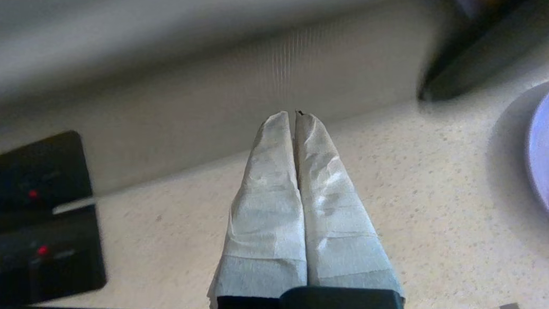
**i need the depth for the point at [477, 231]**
34.7 cm

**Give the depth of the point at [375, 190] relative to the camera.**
35.1 cm

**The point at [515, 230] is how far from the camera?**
34.8 cm

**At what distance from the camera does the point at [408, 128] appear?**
35.8 cm

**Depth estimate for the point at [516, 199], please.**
35.2 cm

